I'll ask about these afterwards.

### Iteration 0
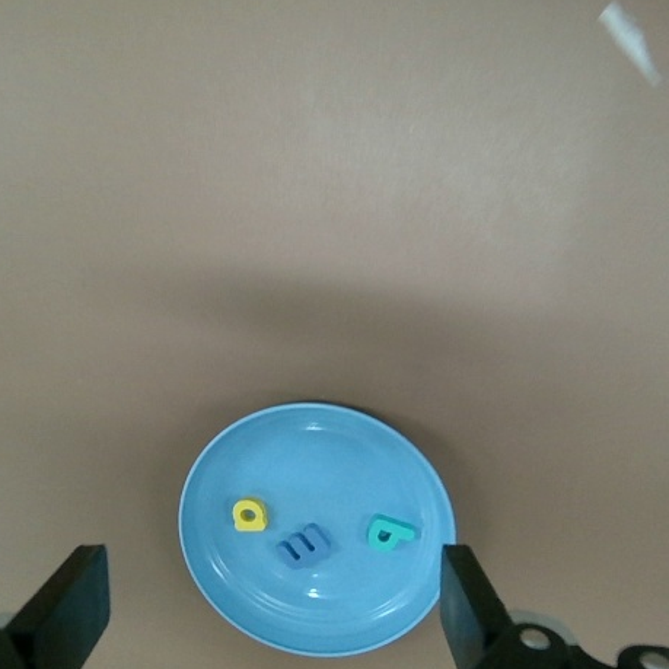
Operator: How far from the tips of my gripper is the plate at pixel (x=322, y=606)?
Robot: About 305 mm straight-line.

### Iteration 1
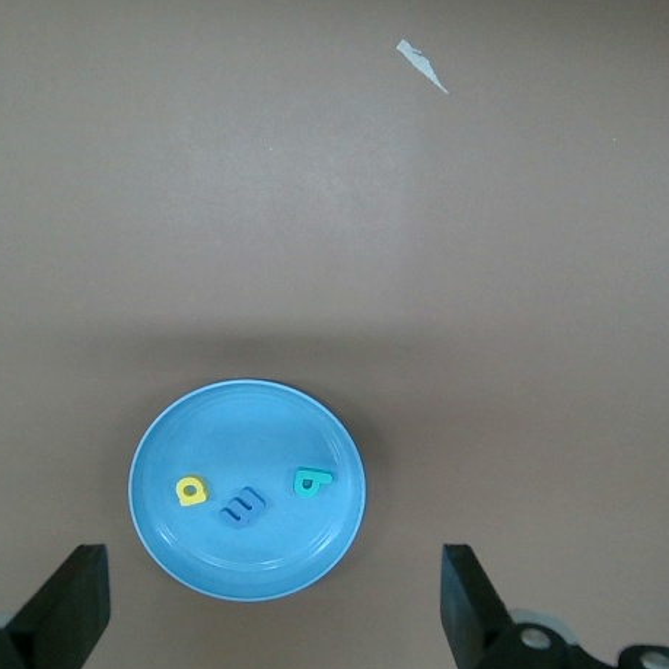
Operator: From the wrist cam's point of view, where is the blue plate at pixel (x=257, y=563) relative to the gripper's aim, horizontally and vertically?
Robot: Move 39 mm to the left and 164 mm down.
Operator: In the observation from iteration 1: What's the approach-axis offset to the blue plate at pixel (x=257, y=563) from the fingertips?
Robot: Close to 326 mm.
